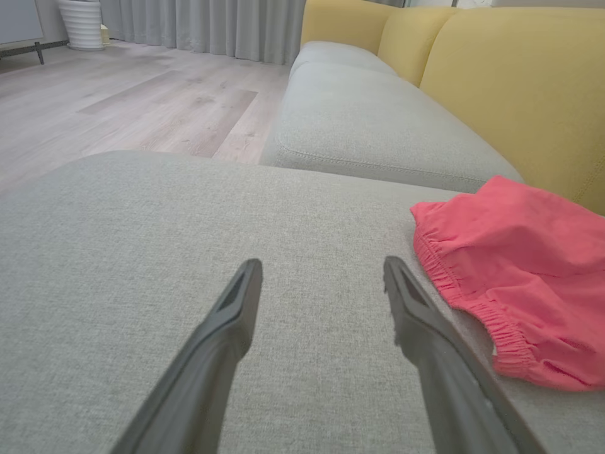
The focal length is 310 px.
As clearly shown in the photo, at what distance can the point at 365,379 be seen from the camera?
0.574 feet

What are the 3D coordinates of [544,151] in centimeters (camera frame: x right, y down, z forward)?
(51.9, -16.4, 62.7)

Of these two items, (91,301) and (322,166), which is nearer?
(91,301)

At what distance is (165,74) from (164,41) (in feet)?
4.475

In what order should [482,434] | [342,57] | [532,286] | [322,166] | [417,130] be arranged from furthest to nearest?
1. [342,57]
2. [417,130]
3. [322,166]
4. [532,286]
5. [482,434]

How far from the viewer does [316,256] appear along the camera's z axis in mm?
256

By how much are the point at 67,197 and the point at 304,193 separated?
23.6 cm

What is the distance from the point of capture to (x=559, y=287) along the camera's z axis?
22.0 centimetres

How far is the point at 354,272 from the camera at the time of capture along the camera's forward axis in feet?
0.802

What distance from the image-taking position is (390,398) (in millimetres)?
168

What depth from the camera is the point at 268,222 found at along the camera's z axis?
0.292 m

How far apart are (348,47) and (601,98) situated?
210.4 centimetres

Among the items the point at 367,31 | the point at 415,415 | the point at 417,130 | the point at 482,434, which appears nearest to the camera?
the point at 482,434

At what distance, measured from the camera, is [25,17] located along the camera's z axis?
1.911 meters

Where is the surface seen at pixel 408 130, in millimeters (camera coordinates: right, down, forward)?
(230, -209, 662)

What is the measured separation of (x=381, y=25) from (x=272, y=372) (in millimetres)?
2823

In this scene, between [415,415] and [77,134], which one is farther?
[77,134]

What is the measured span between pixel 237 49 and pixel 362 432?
381.9cm

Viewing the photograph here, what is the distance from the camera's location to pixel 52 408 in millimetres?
151

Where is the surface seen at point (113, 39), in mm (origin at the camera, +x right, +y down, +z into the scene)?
(-1972, -1958, 3320)

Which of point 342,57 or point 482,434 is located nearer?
point 482,434

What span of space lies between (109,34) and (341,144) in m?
3.867

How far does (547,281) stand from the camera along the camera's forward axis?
0.222 m
